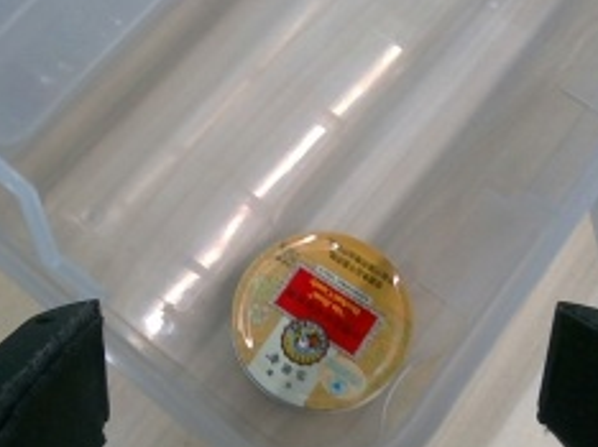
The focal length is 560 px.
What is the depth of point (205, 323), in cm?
23.9
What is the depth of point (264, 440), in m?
0.226
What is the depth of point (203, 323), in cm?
23.9
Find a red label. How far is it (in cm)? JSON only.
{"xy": [323, 320], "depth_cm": 21.2}
